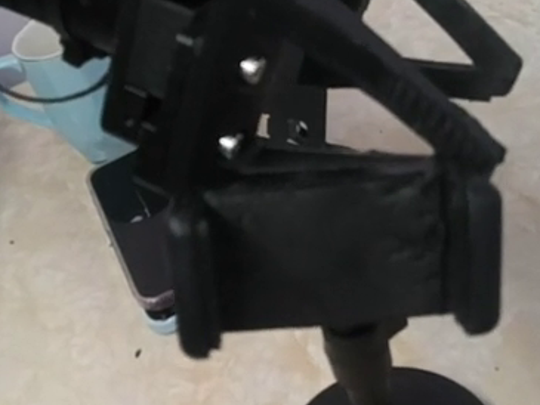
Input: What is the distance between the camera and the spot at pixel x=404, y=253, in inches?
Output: 7.4 in or so.
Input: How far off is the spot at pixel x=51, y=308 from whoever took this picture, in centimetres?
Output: 48.8 cm.
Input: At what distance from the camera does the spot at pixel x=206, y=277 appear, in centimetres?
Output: Roughly 17.4 cm.
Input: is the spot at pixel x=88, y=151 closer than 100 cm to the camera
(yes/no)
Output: yes
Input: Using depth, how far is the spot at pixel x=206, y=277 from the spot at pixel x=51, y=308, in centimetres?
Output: 34.4 cm or so.
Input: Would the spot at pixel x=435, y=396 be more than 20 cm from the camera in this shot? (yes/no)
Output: yes
